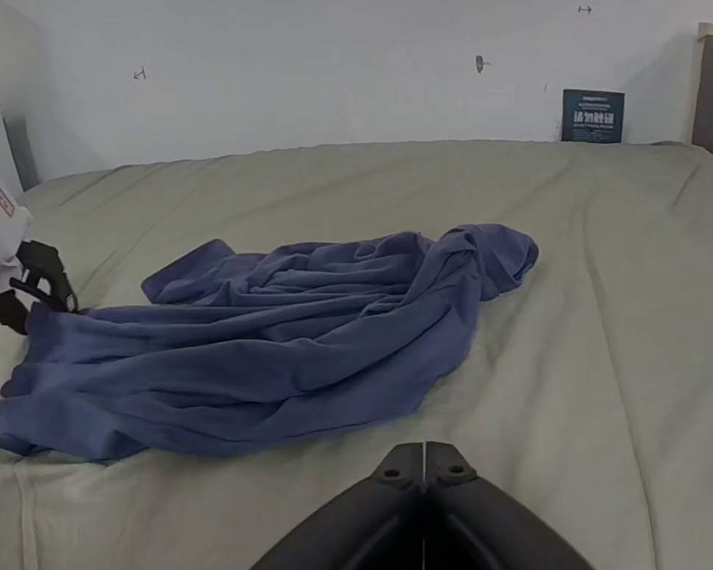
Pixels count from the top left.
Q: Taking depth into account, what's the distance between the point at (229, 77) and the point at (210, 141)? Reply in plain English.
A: roughly 20.1 cm
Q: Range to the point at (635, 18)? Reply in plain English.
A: Close to 75.5 cm.
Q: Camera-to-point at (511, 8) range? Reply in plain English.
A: Approximately 82.9 cm.
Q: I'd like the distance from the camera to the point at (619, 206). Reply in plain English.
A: It's 51.3 cm away.
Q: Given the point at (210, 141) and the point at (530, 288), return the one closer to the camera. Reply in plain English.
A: That would be the point at (530, 288).
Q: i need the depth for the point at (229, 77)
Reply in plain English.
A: Depth: 105.0 cm.
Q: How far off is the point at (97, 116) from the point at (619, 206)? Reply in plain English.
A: My estimate is 149.1 cm.
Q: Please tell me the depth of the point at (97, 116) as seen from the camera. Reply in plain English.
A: I'd estimate 117.7 cm.
